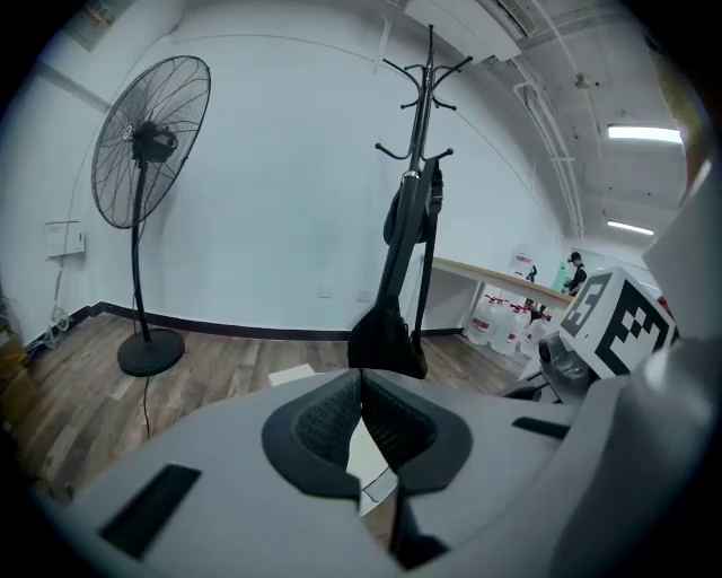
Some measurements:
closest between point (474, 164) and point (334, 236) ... Point (334, 236)
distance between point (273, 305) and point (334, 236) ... 2.0 feet
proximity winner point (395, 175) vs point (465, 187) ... Point (395, 175)
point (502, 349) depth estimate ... 5.2 feet
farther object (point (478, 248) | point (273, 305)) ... Point (478, 248)
